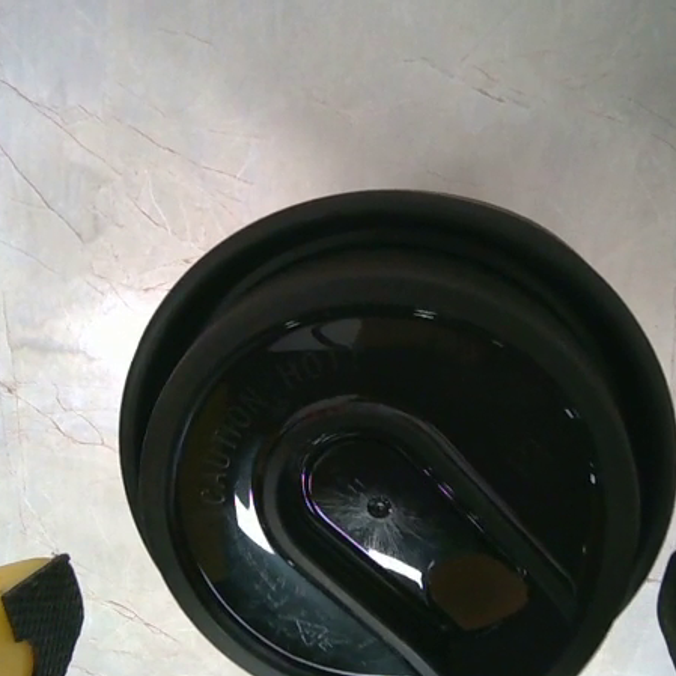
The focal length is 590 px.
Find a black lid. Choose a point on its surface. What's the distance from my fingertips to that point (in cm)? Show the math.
Where the fingertips would meet: pixel (368, 586), depth: about 9.3 cm
Black lid: pixel (384, 465), depth: about 8.3 cm
Forward = object depth - fingertip depth = 8.3 - 9.3 = -1.0 cm
Right of the fingertips: about 0.2 cm
Down from the fingertips: about -2.1 cm
Distance = sqrt(forward^2 + right^2 + down^2) = sqrt((-1.0)^2 + 0.2^2 + (-2.1)^2) = 2.3 cm
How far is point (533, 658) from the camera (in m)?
0.086
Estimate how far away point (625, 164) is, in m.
0.177
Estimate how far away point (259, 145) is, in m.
0.188
